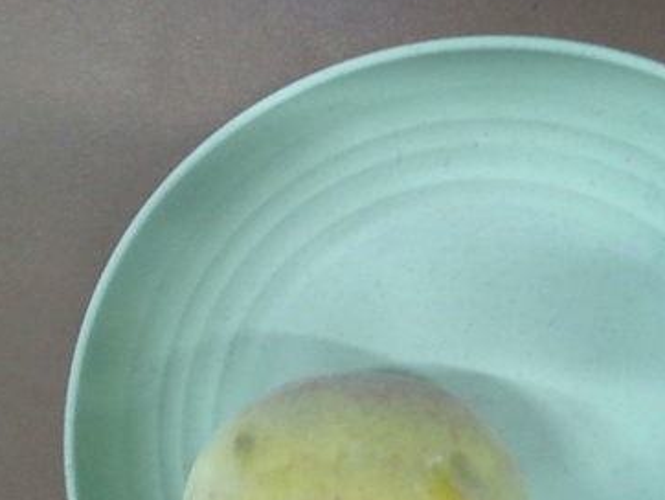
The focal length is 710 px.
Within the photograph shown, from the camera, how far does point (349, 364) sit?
7.81 inches

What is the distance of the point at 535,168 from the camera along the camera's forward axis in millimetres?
179

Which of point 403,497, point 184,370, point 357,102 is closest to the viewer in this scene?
point 403,497

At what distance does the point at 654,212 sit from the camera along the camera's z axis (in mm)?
173

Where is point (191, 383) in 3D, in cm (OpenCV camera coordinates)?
(-4.0, 3.8, 20.6)

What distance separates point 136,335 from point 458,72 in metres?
0.11

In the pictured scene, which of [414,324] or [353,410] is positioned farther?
[414,324]

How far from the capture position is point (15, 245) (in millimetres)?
227

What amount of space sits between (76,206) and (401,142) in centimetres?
10.1

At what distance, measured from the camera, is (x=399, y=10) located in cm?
19.2

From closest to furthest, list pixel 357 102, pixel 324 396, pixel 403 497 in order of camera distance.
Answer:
pixel 403 497, pixel 324 396, pixel 357 102

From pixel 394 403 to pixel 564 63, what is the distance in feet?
0.27

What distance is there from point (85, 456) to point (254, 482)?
76mm

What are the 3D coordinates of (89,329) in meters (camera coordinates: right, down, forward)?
(-0.062, 0.021, 0.189)

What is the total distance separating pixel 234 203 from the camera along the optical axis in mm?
189

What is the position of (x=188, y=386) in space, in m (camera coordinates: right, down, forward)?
(-0.041, 0.040, 0.206)

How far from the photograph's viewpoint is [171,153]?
0.21m

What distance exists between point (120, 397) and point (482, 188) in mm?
114

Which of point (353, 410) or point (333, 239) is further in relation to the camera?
point (333, 239)

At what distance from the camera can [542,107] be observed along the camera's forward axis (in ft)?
0.56

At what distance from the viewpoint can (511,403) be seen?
0.620 ft

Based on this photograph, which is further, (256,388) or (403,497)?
(256,388)

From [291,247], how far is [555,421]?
0.09 metres
